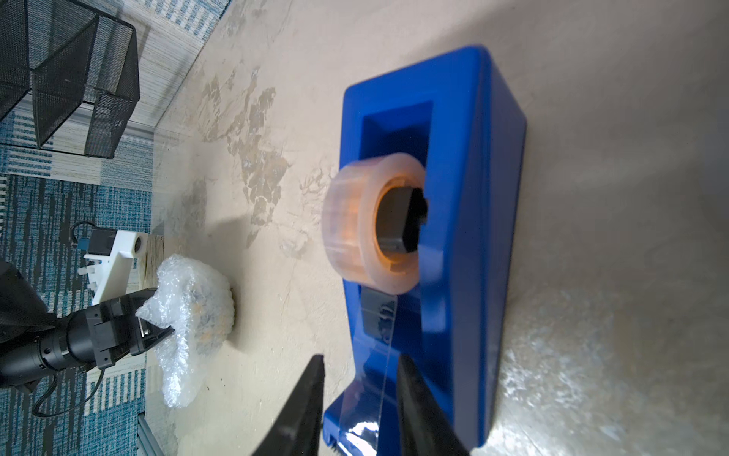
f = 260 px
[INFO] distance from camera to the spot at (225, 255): 35.4 cm
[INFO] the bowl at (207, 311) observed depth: 26.3 cm
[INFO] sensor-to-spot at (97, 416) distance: 64.1 cm
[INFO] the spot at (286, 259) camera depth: 25.5 cm
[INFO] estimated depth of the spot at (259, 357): 28.1 cm
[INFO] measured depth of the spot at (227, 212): 35.5 cm
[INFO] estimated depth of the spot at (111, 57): 47.4 cm
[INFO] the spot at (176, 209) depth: 52.7 cm
